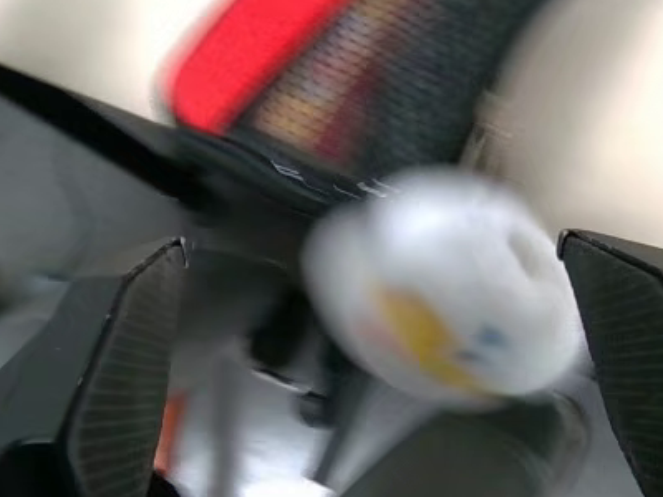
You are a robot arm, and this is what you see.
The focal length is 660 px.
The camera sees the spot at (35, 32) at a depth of 296 millimetres.
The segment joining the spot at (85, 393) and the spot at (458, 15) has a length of 165 millimetres.
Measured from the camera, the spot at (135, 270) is 85 millimetres away.
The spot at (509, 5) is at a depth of 188 millimetres.
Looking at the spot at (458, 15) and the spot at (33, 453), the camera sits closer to the spot at (33, 453).
